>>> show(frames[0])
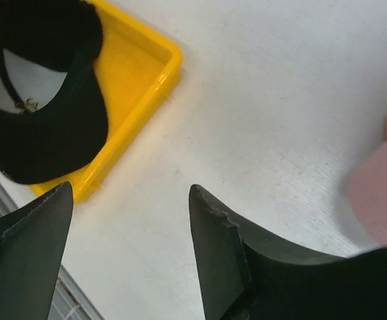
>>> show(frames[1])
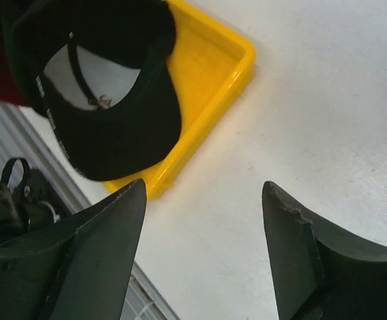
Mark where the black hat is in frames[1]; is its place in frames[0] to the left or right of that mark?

left

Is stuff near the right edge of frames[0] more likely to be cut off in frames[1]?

yes

